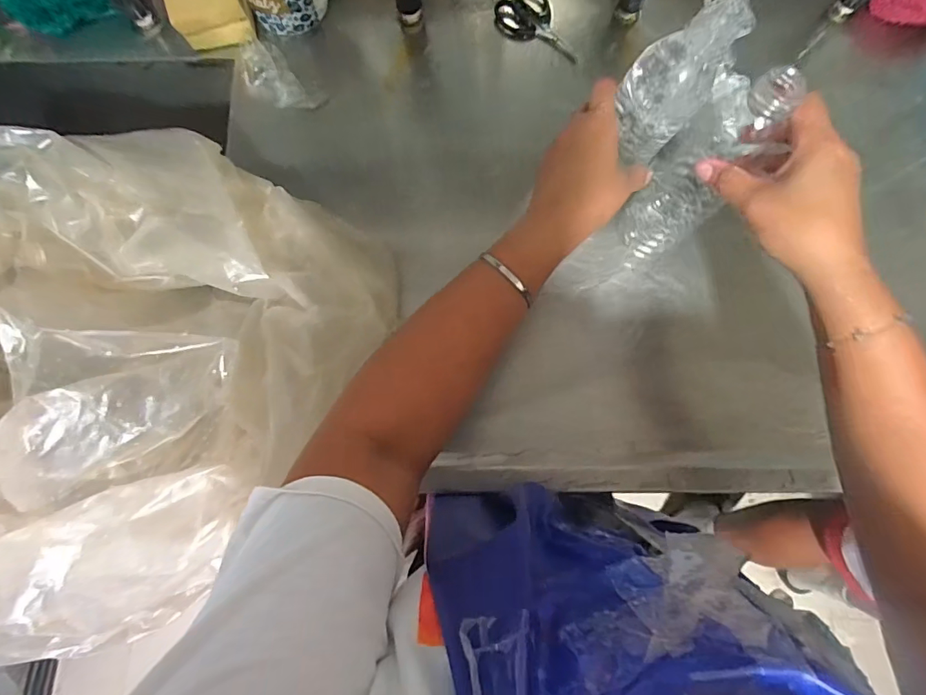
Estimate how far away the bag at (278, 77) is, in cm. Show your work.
Opposite edges: (246, 44), (313, 109)
Actual span ≈ 10.3 cm
Span in pixels = sqrt((313 - 246)^2 + (109 - 44)^2) = 93 px
Focal length ≈ 480 px
Depth = focal length * actual span / span in pixels = 480 * 10.3 / 93 = 53.2 cm
